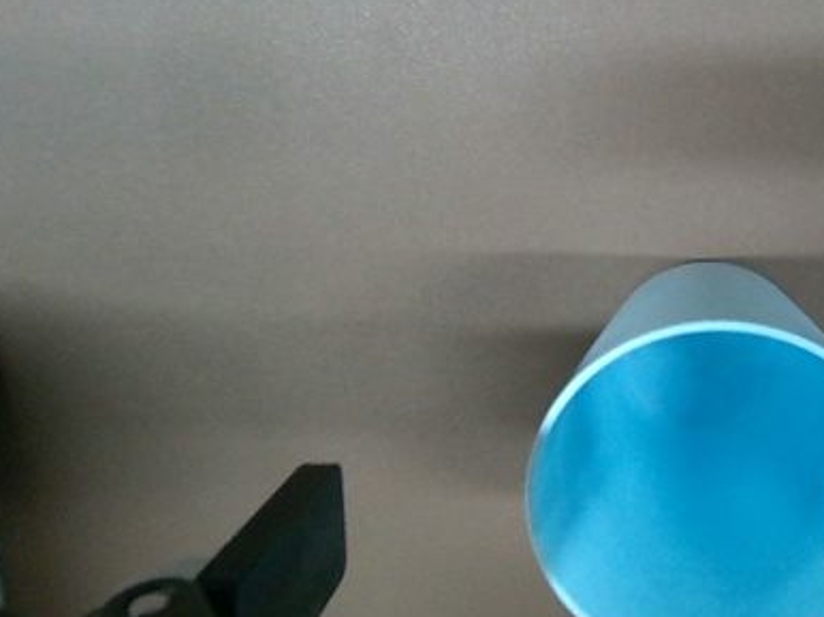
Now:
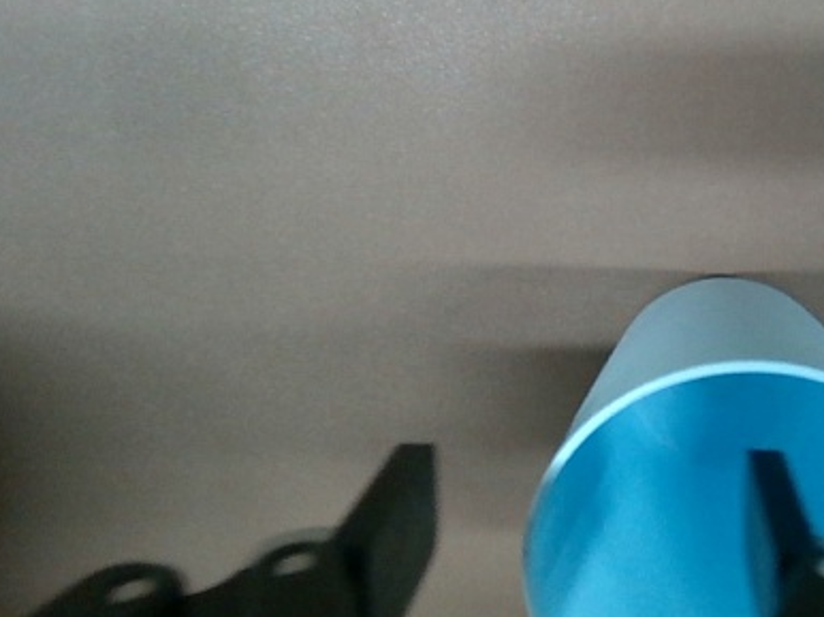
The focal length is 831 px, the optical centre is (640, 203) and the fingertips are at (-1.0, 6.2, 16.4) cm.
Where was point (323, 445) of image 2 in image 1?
[346, 417]
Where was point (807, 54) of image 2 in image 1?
[779, 61]
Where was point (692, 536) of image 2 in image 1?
[678, 493]
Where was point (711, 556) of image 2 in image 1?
[695, 509]
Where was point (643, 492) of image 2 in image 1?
[634, 454]
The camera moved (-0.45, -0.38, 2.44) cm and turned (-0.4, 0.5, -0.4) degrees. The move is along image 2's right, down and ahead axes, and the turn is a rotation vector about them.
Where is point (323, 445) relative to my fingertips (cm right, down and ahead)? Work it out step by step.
Match in image 1: (346, 417)
Lens distortion: small
Without the rotation = (346, 417) rotated by (0.4, -0.5, 0.4) degrees = (337, 409)
Shift in y = 409 - 445 = -36 px
Pixels from centre = 409 - 203 = 206 px
Depth = (focal length × move down - pixels from centre × move ahead) / shift = (831 × (-0.38) - 206 × 2.44) / (-36) = (-315.78 - 502.64) / (-36) = -818.42 / (-36) = 22.7 cm
Right of the camera = (x - centre x) × depth / focal length = (323 - 640) × 22.7 / 831 = -8.7 cm
Down from the camera = (y - centre y) × depth / focal length = (445 - 203) × 22.7 / 831 = 6.6 cm
Offset = (right, down, depth) - fingertips = (-8.7, 6.6, 22.7) - (-1.0, 6.2, 16.4) = (-7.7, 0.4, 6.3) cm
Would the fingertips close on that exact spot? no
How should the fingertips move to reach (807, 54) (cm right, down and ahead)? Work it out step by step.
Match in image 1: (779, 61)
Lens distortion: small
Without the rotation = (779, 61) rotated by (0.4, -0.5, 0.4) degrees = (773, 56)
Shift in x = 773 - 807 = -34 px
Pixels from centre = 773 - 640 = 133 px
Depth = (focal length × move right - pixels from centre × move ahead) / shift = (831 × (-0.45) - 133 × 2.44) / (-34) = (-373.95 - 324.52) / (-34) = -698.47 / (-34) = 20.5 cm
Right of the camera = (x - centre x) × depth / focal length = (807 - 640) × 20.5 / 831 = 4.1 cm
Down from the camera = (y - centre y) × depth / focal length = (54 - 203) × 20.5 / 831 = -3.7 cm
Offset = (right, down, depth) - fingertips = (4.1, -3.7, 20.5) - (-1.0, 6.2, 16.4) = (5.1, -9.9, 4.1) cm
Would the fingertips close on that exact spot? no
